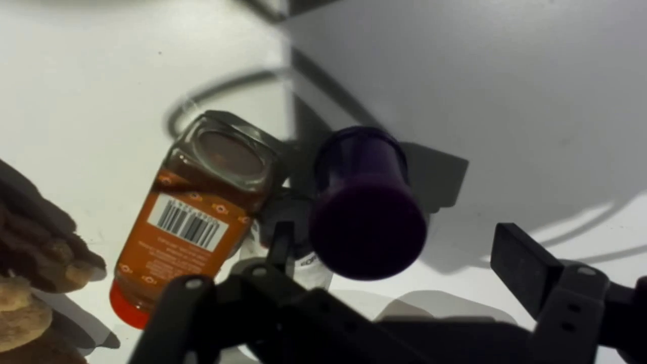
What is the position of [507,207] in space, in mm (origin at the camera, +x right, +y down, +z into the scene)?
(98, 12, 202)

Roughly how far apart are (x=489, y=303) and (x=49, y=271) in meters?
0.265

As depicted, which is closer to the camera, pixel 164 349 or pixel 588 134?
pixel 164 349

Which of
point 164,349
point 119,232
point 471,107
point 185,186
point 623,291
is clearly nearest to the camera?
point 164,349

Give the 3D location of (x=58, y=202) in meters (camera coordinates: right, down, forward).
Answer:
(-0.147, 0.010, 0.203)

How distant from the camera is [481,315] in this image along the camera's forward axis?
252 millimetres

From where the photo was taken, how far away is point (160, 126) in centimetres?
17.8

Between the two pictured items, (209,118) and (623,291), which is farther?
(209,118)

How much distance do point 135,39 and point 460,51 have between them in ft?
0.451

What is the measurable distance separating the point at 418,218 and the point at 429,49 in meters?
0.073

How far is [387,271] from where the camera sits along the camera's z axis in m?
0.150

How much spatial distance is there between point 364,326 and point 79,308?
24.8 cm

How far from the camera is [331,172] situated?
0.157 meters

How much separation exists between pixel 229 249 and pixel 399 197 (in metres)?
0.077

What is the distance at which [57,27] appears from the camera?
0.154 m

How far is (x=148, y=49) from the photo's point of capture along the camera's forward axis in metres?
0.158

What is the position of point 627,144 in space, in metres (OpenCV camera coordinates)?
(0.147, -0.020, 0.181)

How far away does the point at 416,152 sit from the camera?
0.185 metres

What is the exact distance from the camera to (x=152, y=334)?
0.287 ft

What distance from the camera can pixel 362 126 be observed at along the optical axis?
0.177m

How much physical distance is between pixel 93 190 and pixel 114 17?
0.094 m

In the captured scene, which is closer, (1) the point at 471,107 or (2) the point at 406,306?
(1) the point at 471,107

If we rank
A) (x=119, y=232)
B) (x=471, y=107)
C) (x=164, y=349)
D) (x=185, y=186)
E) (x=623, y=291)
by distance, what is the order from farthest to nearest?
1. (x=119, y=232)
2. (x=471, y=107)
3. (x=185, y=186)
4. (x=623, y=291)
5. (x=164, y=349)
